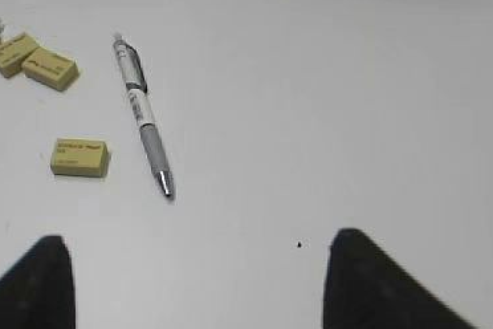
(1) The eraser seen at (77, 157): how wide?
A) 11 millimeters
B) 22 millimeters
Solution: B
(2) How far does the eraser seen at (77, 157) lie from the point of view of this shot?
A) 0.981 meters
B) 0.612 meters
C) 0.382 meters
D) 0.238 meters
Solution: C
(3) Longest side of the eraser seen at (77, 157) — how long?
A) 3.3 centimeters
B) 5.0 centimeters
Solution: A
